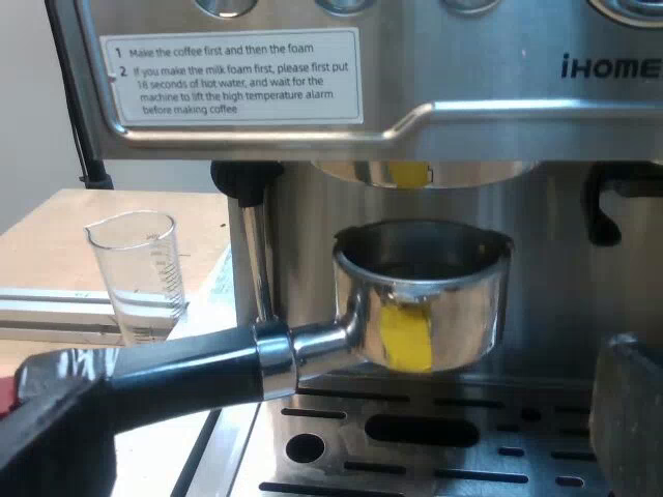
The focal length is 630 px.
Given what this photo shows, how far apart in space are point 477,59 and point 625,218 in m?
0.17

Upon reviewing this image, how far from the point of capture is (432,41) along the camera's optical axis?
0.525 feet

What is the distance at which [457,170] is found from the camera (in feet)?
0.64

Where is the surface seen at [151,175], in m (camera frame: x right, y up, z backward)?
(-0.305, 0.137, -1.024)

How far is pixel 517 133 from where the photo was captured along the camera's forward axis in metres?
0.17

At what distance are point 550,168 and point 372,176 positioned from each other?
0.407 feet

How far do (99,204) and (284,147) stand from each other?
58.8 centimetres

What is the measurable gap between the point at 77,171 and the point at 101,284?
19.94 inches

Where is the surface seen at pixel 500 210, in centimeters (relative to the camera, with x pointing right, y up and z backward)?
(7.6, 2.3, -29.9)

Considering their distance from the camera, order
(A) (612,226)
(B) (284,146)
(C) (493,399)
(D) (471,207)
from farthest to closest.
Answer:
1. (C) (493,399)
2. (D) (471,207)
3. (A) (612,226)
4. (B) (284,146)

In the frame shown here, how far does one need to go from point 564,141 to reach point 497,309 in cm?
6.1

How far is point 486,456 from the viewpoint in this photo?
0.987 feet

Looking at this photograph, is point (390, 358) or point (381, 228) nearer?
point (390, 358)

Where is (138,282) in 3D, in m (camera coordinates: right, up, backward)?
(-0.126, -0.014, -0.396)

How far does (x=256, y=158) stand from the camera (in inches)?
7.20

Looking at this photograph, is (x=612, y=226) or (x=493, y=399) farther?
(x=493, y=399)

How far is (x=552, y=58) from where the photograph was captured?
15.8cm

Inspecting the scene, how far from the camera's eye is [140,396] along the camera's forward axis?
193mm

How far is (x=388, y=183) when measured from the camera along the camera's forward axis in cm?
19.9

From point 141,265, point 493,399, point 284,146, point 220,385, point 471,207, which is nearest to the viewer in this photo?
point 284,146

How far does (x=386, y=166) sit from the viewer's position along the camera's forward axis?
0.641 feet

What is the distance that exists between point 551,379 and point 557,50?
22.4cm

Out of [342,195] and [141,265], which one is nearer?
[342,195]
